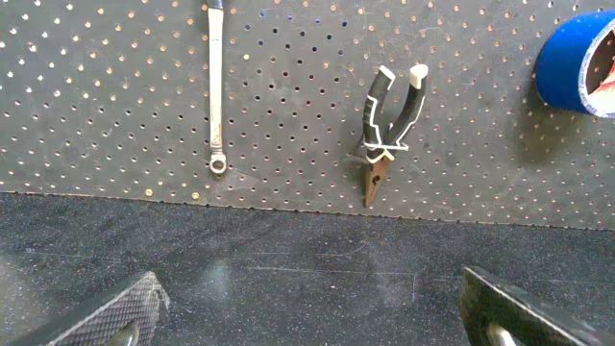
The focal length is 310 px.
camera depth of the slim wrench near <215, 86>: 30 cm.
the surface at <516, 185> z-depth: 37 cm.
the surface at <239, 328> observed depth: 24 cm.
camera-to-surface at <508, 303> distance: 8 cm.
closer to camera (the surface at <185, 141> vs the surface at <302, 307>): The surface at <302, 307>.
